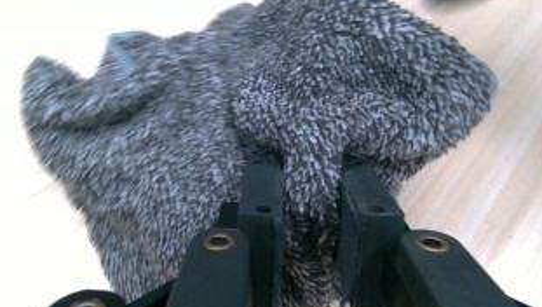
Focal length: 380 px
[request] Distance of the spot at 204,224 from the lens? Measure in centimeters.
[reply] About 9.5 cm from the camera.
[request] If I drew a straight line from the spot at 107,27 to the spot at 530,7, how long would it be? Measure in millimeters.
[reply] About 267 mm.
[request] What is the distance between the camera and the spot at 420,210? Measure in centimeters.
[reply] Roughly 15.9 cm from the viewpoint.
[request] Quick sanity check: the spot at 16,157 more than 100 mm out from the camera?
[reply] Yes.
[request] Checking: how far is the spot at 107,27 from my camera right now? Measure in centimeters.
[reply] 22.1 cm.
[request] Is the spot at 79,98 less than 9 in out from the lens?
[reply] Yes.
